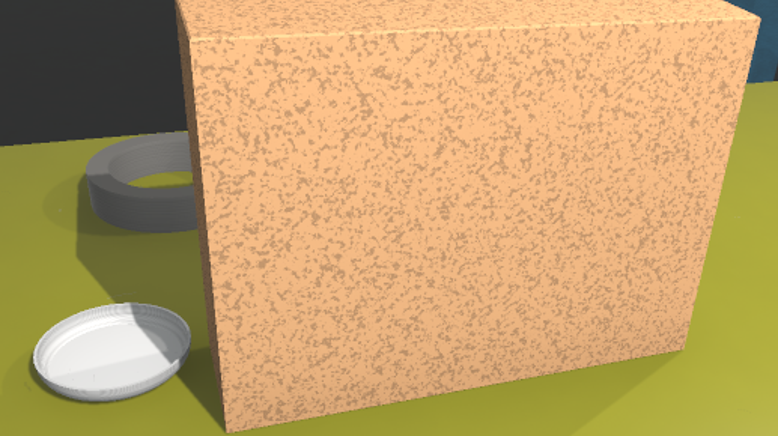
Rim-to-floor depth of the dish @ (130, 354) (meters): 0.009 metres
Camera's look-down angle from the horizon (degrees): 28°
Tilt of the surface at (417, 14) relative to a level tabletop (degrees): 0°
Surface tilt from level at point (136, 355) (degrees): 0°
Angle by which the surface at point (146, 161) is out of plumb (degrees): 0°
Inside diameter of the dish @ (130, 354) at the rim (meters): 0.068 metres
